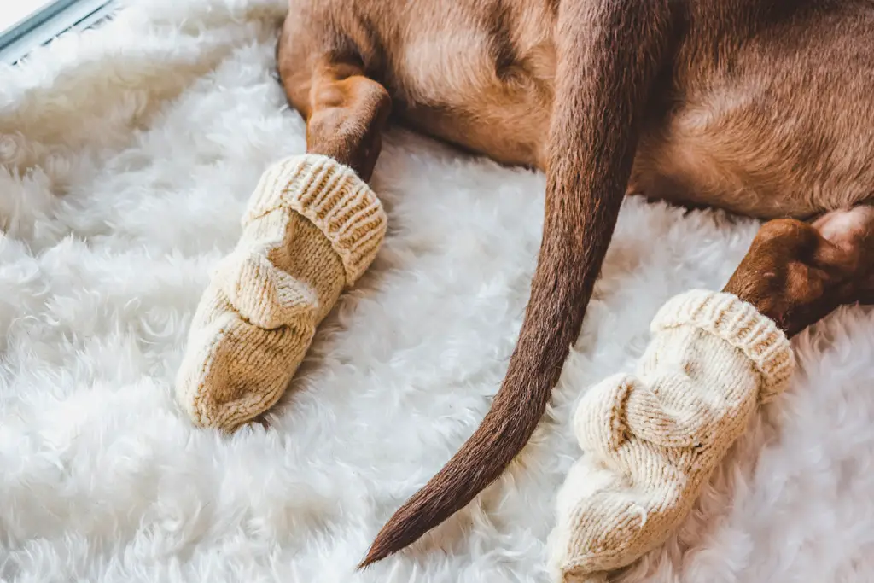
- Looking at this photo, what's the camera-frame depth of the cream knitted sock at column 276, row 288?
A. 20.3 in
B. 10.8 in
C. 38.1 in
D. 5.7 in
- A. 20.3 in
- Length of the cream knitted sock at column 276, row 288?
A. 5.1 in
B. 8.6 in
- A. 5.1 in
